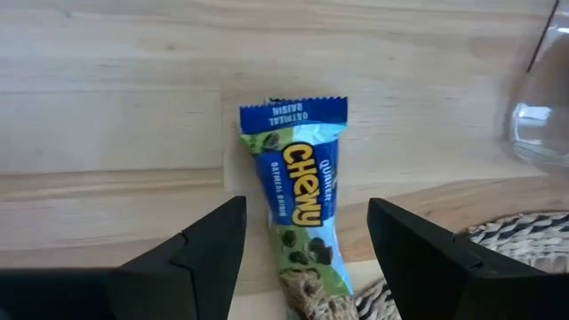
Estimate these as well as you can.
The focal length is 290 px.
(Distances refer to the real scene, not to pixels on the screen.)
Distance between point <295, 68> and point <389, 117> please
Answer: approximately 5.0 cm
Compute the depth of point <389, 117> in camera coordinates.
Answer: approximately 13.2 cm
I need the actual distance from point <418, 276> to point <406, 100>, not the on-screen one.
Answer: approximately 8.5 cm
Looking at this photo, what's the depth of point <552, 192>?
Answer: approximately 17.5 cm
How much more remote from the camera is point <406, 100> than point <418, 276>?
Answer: approximately 5.9 cm
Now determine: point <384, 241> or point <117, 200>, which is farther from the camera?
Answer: point <117, 200>
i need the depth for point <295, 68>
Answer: approximately 11.5 cm
